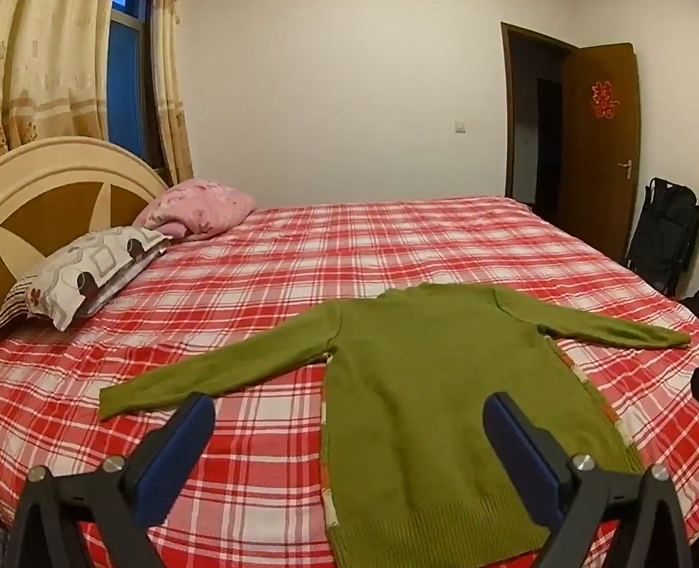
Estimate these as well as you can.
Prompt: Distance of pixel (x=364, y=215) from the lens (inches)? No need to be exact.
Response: Close to 52 in.

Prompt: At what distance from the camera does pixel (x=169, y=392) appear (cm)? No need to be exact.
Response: 40 cm or so.

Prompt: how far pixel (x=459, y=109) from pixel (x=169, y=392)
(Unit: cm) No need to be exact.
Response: About 253 cm apart.

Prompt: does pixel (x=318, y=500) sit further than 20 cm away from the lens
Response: yes

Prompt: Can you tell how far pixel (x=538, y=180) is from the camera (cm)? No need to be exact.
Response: I'd estimate 378 cm.

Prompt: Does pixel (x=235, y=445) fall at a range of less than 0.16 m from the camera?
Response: no

